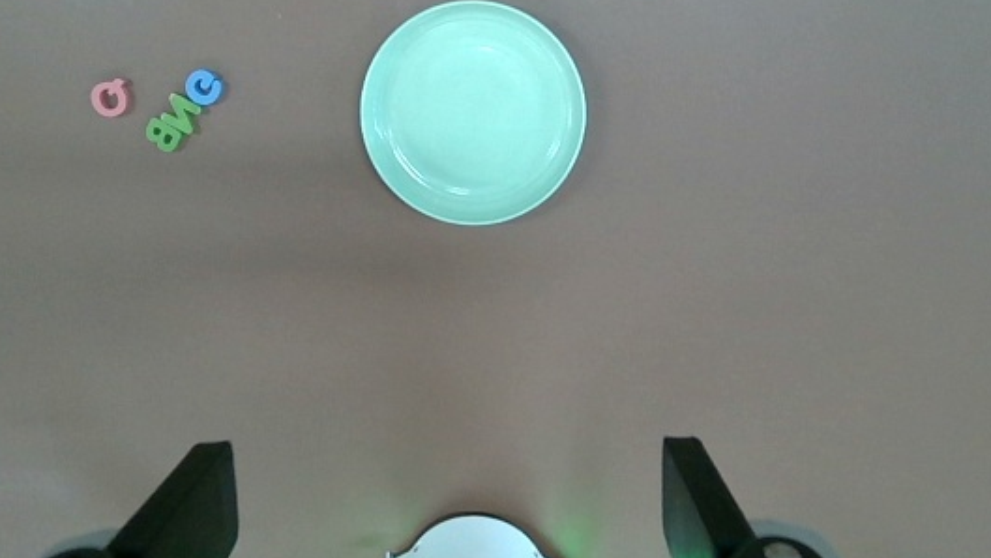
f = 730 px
The distance from the camera to the green plate is 65.4 cm.
The real width of the green plate is roughly 19.8 cm.
